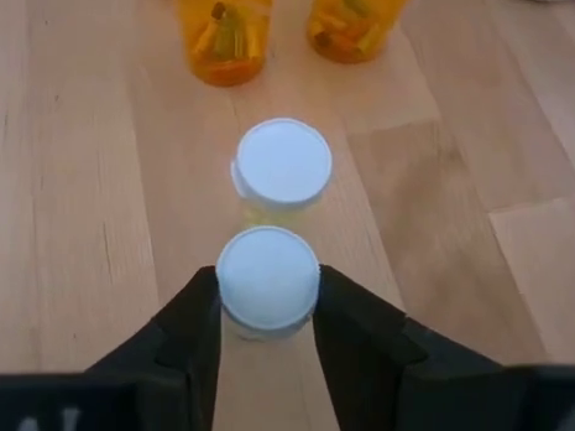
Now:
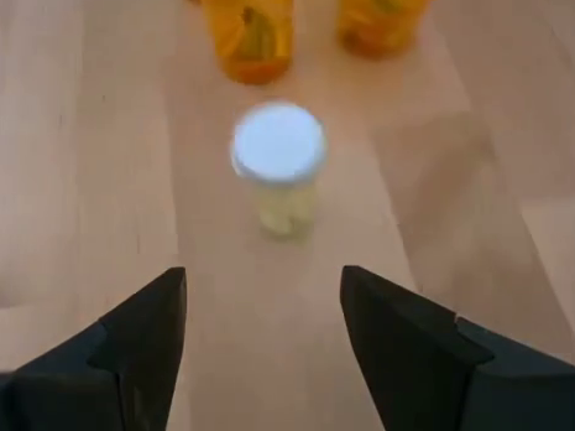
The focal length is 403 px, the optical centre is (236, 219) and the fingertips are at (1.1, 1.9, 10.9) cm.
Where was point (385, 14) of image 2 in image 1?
[357, 18]
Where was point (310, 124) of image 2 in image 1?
[319, 143]
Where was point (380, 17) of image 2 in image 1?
[352, 21]
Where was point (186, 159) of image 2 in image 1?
[153, 166]
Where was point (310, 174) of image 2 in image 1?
[321, 197]
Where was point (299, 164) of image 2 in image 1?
[311, 187]
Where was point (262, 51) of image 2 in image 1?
[235, 51]
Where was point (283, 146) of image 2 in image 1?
[292, 167]
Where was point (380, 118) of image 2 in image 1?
[354, 125]
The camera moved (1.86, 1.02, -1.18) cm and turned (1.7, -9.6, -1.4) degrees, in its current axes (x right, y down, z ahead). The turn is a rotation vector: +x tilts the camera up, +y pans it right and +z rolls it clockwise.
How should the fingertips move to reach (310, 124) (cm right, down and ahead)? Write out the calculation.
In image 1: (319, 143)
Lens distortion: small
Corrected for the turn = (319, 143) rotated by (-1.7, 9.6, 1.4) degrees = (394, 155)
Disparity in x = 394 - 310 = 84 px
Pixels from centre = 394 - 236 = 158 px
Depth = (focal length × move right - pixels from centre × move ahead) / disparity = (403 × 1.86 - 158 × (-1.18)) / 84 = (749.58 - (-186.44)) / 84 = 936.02 / 84 = 11.1 cm
Right of the camera = (x - centre x) × depth / focal length = (310 - 236) × 11.1 / 403 = 2.0 cm
Down from the camera = (y - centre y) × depth / focal length = (124 - 219) × 11.1 / 403 = -2.6 cm
From the fingertips = (right, down, depth) - fingertips = (2.0, -2.6, 11.1) - (1.1, 1.9, 10.9) = (0.9, -4.5, 0.2) cm
Between the fingers? no
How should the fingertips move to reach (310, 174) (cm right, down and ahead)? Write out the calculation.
In image 1: (321, 197)
Lens distortion: small
Corrected for the turn = (321, 197) rotated by (-1.7, 9.6, 1.4) degrees = (395, 211)
Disparity in x = 395 - 310 = 85 px
Pixels from centre = 395 - 236 = 159 px
Depth = (focal length × move right - pixels from centre × move ahead) / disparity = (403 × 1.86 - 159 × (-1.18)) / 85 = (749.58 - (-187.62)) / 85 = 937.2 / 85 = 11.0 cm
Right of the camera = (x - centre x) × depth / focal length = (310 - 236) × 11.0 / 403 = 2.0 cm
Down from the camera = (y - centre y) × depth / focal length = (174 - 219) × 11.0 / 403 = -1.2 cm
From the fingertips = (right, down, depth) - fingertips = (2.0, -1.2, 11.0) - (1.1, 1.9, 10.9) = (0.9, -3.1, 0.1) cm
Between the fingers? no
